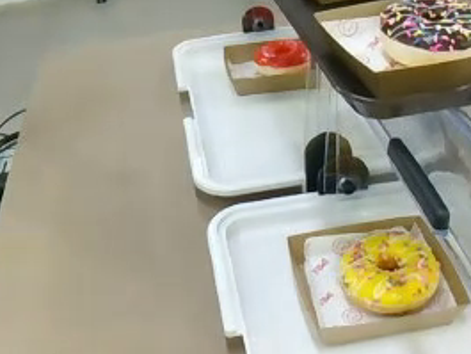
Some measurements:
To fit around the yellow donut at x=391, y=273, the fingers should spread 9.2 cm.
